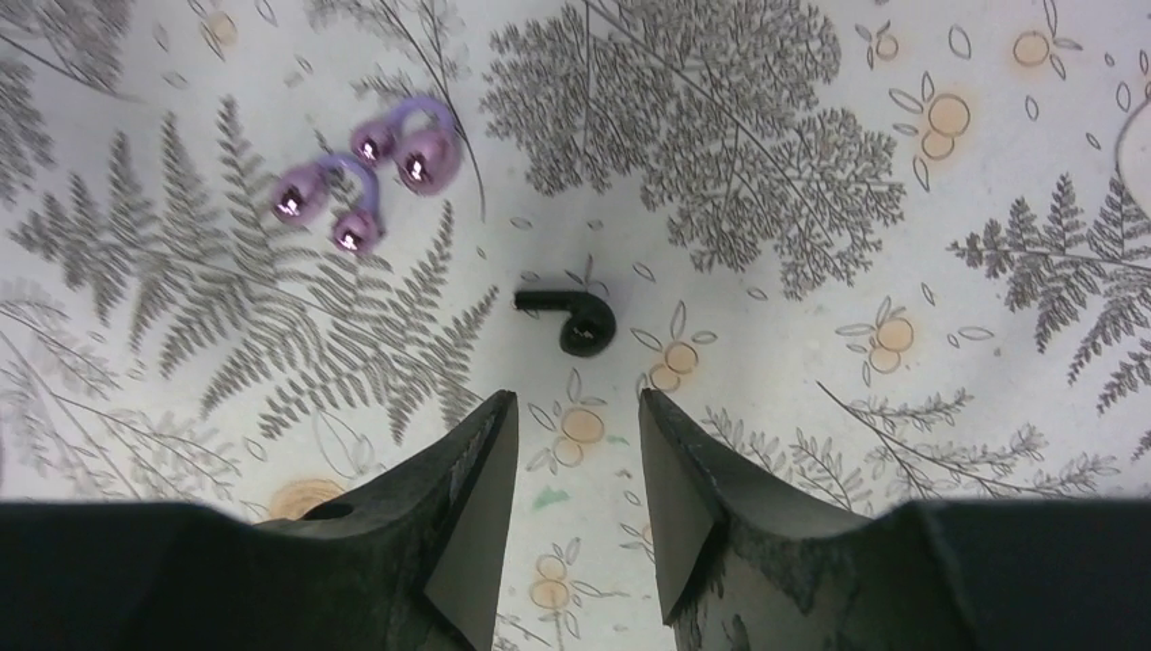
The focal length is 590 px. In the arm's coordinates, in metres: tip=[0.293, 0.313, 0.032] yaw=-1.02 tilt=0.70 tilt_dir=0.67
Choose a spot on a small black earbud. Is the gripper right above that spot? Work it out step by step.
Small black earbud: pixel (581, 323)
Going straight down, the gripper lands at: (588, 374)
Offset right in the picture ≈ -0.002 m
Offset up in the picture ≈ 0.016 m
Picture right, in the arm's axes = (cos(yaw), sin(yaw)) = (cos(-1.02), sin(-1.02)) = (0.523, -0.852)
Picture up, in the arm's axes = (-sin(yaw), cos(yaw)) = (0.852, 0.523)
Move = offset right * picture right + offset up * picture up = -0.002 * (0.523, -0.852) + 0.016 * (0.852, 0.523) = (0.013, 0.010) m
Target = tip + move = (0.293, 0.313) + (0.013, 0.010) = (0.306, 0.323) m
Distance to move = sqrt(0.013^2 + 0.010^2) = 0.016 m
Lined up (within 0.02 m)? 0.016 < 0.02, so yes
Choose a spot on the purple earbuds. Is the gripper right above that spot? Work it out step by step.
Purple earbuds: pixel (369, 185)
Going straight down, the gripper lands at: (588, 374)
Offset right in the picture ≈ -0.062 m
Offset up in the picture ≈ 0.057 m
Picture right, in the arm's axes = (cos(yaw), sin(yaw)) = (cos(-1.02), sin(-1.02)) = (0.523, -0.852)
Picture up, in the arm's axes = (-sin(yaw), cos(yaw)) = (0.852, 0.523)
Move = offset right * picture right + offset up * picture up = -0.062 * (0.523, -0.852) + 0.057 * (0.852, 0.523) = (0.016, 0.083) m
Target = tip + move = (0.293, 0.313) + (0.016, 0.083) = (0.309, 0.396) m
Distance to move = sqrt(0.016^2 + 0.083^2) = 0.085 m
Lined up (within 0.02 m)? 0.085 >= 0.02, so no
